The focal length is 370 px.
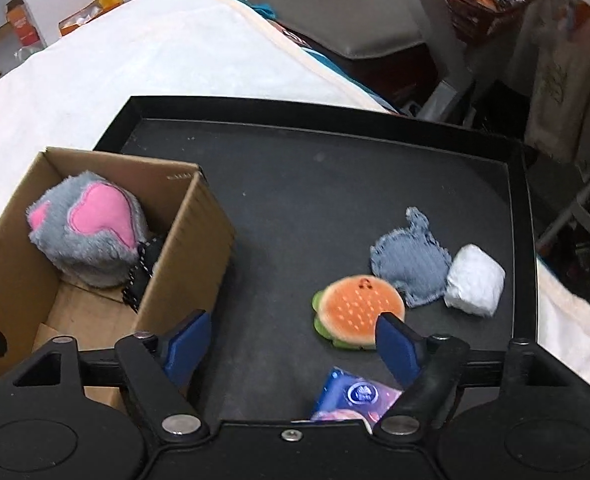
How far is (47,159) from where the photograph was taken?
0.792ft

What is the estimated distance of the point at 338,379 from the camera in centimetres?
22.6

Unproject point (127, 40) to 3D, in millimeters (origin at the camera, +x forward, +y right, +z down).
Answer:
(489, -269, -317)

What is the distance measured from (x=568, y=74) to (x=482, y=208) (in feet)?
1.086

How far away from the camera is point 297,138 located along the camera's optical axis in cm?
34.7

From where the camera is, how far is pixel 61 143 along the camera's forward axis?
1.260ft

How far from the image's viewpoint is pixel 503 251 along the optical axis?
27.6 centimetres

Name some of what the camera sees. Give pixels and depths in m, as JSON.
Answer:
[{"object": "blue carton", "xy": [355, 398], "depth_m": 0.218}, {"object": "black tray", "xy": [322, 178], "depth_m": 0.323}, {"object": "denim pouch", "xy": [412, 265], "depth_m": 0.259}, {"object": "white wad", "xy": [474, 280], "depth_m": 0.239}, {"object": "burger toy", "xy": [357, 310], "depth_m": 0.235}]

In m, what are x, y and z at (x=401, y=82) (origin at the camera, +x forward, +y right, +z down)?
(0.663, 0.209, -0.308)

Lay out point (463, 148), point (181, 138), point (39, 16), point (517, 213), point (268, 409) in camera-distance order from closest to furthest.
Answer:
point (268, 409)
point (517, 213)
point (463, 148)
point (181, 138)
point (39, 16)

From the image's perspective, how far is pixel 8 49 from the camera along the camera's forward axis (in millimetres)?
1456

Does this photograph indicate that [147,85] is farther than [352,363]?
Yes

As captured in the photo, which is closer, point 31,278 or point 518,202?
point 31,278

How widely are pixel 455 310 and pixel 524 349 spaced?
0.626ft

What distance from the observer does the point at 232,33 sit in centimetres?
45.6

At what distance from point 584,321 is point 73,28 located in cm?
150.4

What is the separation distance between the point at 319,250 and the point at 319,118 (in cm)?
12.9

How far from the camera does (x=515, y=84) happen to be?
0.646 metres
